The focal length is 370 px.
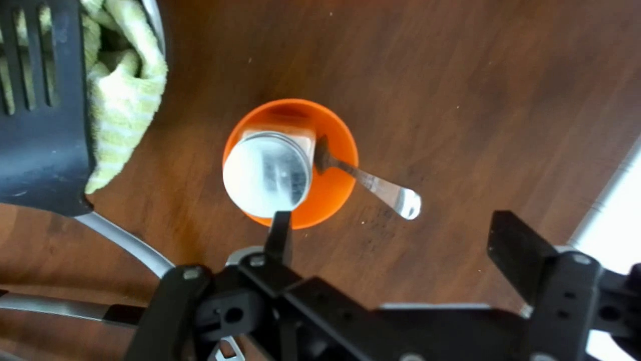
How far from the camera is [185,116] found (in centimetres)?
27.5

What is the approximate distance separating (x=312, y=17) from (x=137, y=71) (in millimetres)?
133

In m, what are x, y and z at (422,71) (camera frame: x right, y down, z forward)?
(0.079, -0.089, 0.292)

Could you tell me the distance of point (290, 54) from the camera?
0.896ft

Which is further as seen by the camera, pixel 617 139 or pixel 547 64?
pixel 617 139

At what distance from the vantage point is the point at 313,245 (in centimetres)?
32.4

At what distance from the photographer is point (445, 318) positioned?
0.092 m

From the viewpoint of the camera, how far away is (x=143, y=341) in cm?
8.2

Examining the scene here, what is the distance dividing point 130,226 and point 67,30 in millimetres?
166

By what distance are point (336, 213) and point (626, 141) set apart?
0.275 m

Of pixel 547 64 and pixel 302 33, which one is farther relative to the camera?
pixel 547 64

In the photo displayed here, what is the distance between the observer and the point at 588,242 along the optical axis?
0.366 meters

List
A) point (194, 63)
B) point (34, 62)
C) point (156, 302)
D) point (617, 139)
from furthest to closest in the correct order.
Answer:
point (617, 139), point (194, 63), point (34, 62), point (156, 302)

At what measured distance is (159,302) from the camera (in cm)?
9.5

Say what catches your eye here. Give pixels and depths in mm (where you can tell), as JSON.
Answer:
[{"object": "spoon", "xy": [378, 188]}, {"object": "lidded jar", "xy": [268, 173], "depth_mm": 195}, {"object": "orange cup", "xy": [325, 201]}]

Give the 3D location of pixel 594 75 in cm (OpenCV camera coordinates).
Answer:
(23.1, -9.2, 31.4)

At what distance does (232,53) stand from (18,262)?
0.775 feet

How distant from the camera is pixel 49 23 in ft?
0.568
